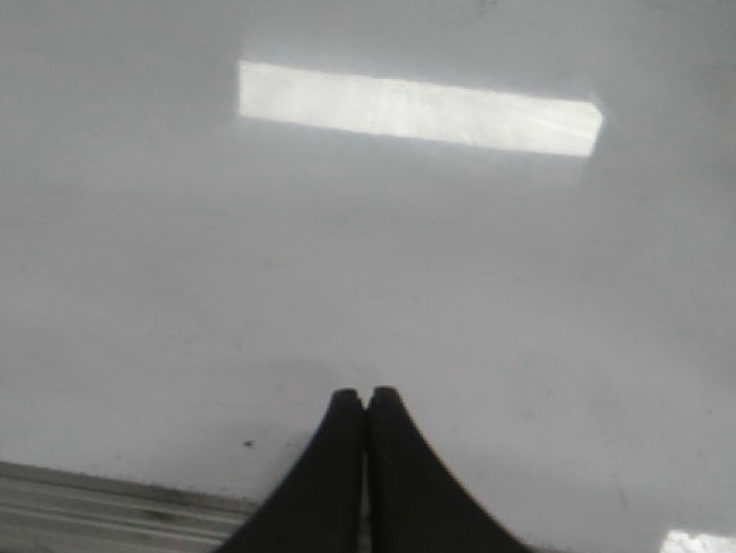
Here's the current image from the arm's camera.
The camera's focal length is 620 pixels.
### What depth does the camera see the spot at pixel 409,535 at, in millimeters? Number only.
70

### Which is nearest the camera out of the spot at pixel 126,476 and the spot at pixel 651,34?
spot at pixel 126,476

### Tell me the distance from the viewpoint to the spot at pixel 476,209. Report lengths in millimeters. Number only.
177

### Which of the spot at pixel 629,32 and the spot at pixel 19,170 is the camera farther from?
spot at pixel 629,32

### How far apart, point to point, are the spot at pixel 126,476 and the spot at pixel 29,73, in millimeters? Number only.
108

